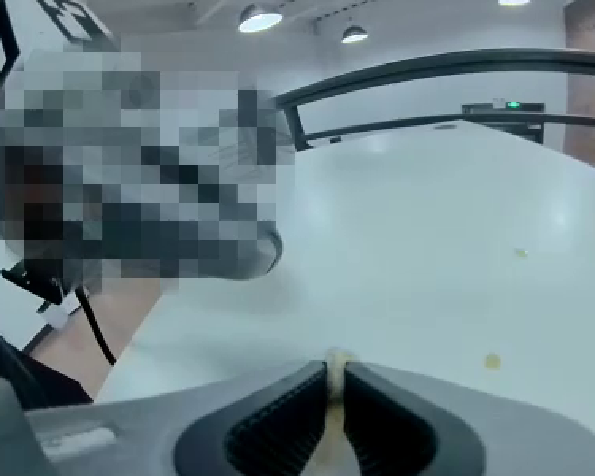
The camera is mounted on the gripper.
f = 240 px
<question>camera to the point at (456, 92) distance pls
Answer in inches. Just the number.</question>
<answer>151.0</answer>
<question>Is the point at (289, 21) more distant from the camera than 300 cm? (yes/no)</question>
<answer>yes</answer>
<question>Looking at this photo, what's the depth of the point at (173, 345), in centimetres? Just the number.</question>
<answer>19.5</answer>
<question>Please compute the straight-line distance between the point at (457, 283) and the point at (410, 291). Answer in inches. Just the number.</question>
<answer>1.4</answer>
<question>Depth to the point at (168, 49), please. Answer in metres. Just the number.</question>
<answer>2.739</answer>
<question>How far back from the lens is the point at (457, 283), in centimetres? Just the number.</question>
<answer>14.8</answer>
